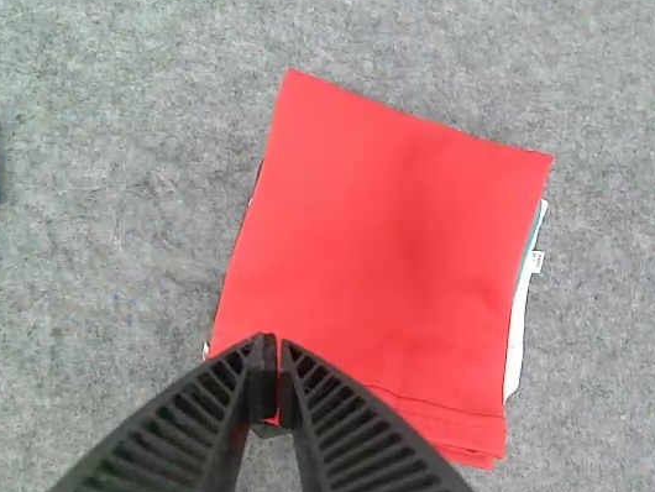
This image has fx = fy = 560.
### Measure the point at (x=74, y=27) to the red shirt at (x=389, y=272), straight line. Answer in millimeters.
234

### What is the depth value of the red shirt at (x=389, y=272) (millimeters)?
283

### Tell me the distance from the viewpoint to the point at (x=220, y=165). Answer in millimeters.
337

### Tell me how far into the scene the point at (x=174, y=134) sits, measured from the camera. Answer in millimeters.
333

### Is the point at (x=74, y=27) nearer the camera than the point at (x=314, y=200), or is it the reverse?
point at (x=314, y=200)

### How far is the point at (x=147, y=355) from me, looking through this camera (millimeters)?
305

